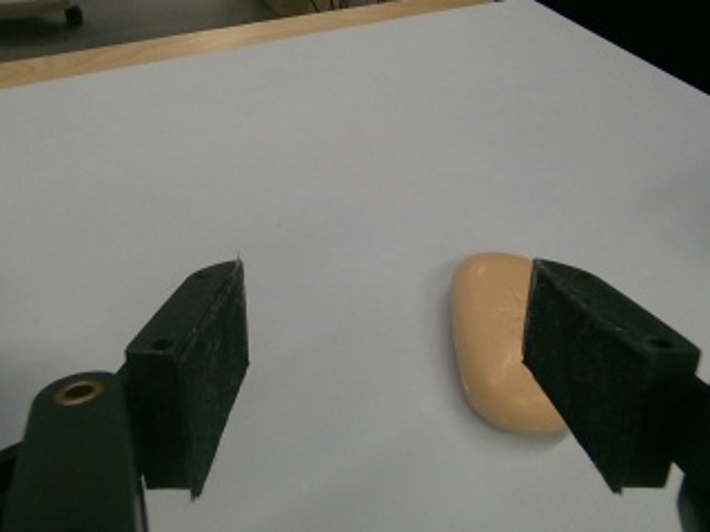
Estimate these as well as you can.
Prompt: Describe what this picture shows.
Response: A smooth, orange-tan object that looks like a bar of soap lies on a pale tabletop, partly hidden by one of the two dark gripper fingers in the foreground.

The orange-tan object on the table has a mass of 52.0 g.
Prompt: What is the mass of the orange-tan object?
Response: 52.0 g

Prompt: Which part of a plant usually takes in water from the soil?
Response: The roots

Prompt: Say how much deeper the spot at pixel 256,27 sits than the soap at 495,338.
Response: 22.8 cm.

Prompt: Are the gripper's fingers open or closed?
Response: The gripper's fingers are open, with a wide gap between them.

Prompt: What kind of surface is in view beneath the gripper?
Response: It is a plain, pale grey or white tabletop with a wooden edge.

